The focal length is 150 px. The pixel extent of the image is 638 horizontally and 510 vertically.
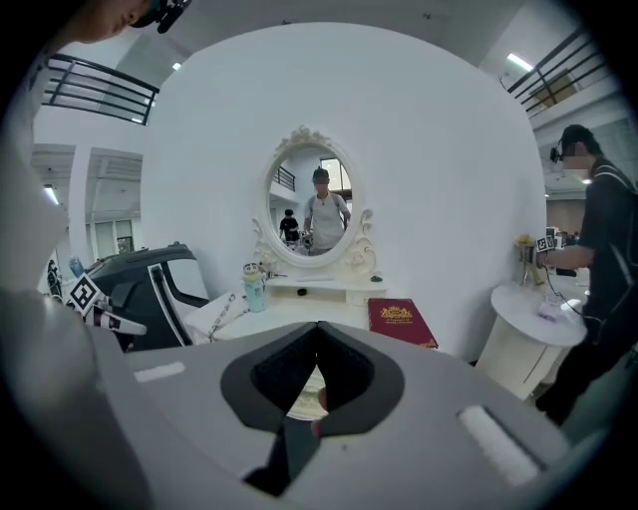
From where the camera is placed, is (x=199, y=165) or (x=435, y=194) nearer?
(x=435, y=194)

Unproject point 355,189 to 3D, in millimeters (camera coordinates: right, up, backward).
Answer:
(164, 286, -656)

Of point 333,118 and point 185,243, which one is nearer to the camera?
point 333,118

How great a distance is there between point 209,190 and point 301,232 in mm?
699

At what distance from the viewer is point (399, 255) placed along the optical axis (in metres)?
0.655

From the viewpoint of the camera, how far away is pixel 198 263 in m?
0.940

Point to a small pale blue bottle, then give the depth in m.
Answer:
(255,284), 0.588 m

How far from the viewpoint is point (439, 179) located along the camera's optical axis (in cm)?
56.0

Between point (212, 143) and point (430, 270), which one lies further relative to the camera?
point (212, 143)

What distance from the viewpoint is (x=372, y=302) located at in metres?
0.559

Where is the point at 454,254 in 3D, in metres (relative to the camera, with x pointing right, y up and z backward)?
(0.655, -0.013, -0.594)

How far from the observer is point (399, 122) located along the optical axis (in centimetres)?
54.9

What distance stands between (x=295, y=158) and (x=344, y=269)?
62.7 cm

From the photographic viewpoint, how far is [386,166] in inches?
23.92

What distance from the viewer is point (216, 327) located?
0.473m

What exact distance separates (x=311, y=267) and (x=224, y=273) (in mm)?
604

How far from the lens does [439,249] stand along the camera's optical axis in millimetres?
608

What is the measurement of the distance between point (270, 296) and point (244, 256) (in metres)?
0.291
